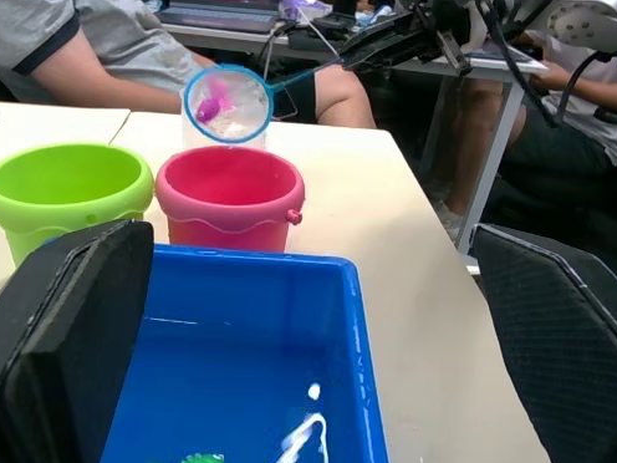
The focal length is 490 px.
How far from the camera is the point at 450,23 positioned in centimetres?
39.4

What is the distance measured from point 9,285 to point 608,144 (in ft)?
4.766

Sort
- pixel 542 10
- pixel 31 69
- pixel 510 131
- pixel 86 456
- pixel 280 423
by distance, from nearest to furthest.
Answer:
pixel 86 456 → pixel 280 423 → pixel 542 10 → pixel 31 69 → pixel 510 131

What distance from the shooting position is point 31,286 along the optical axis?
6.5cm

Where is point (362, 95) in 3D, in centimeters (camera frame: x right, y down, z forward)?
(11.0, -28.5, 100.9)

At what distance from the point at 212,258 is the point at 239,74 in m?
0.197

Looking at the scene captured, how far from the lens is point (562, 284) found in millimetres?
71

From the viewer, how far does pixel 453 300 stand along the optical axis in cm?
41.4

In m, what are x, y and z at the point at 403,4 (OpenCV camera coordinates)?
(0.081, -0.196, 0.412)

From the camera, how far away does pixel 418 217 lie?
1.695ft

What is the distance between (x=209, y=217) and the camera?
33.1 cm

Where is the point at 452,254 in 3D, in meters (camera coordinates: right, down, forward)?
(0.135, 0.021, 0.468)

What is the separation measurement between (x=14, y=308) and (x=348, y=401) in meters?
0.201

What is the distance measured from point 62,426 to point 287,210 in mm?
288

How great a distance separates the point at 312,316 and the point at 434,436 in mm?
100

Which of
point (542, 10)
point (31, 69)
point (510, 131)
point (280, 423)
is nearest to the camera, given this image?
point (280, 423)

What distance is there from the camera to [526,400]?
84 millimetres

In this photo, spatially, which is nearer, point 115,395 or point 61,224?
point 115,395

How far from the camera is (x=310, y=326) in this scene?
315 millimetres

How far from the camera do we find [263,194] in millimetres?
416

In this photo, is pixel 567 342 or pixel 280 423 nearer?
pixel 567 342

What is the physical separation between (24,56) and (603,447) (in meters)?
0.943
